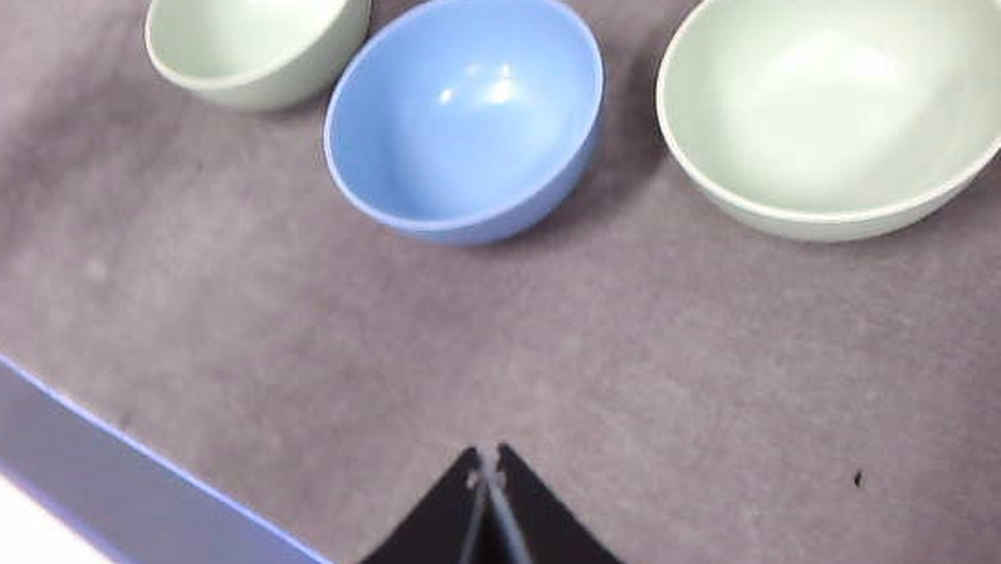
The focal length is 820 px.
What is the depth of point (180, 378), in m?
0.437
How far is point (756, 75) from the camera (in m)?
0.391
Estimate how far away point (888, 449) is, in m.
0.318
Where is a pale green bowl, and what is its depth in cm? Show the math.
Pixel: (260, 0)
Edges: (149, 4), (370, 4)
Apparent span = 370 - 149 = 221 px
Real span: about 13.1 cm
Distance from the camera = focal length * real span / apparent span = 820 * 13.1 / 221 = 48.6 cm
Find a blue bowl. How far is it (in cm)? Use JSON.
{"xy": [465, 114], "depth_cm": 44.4}
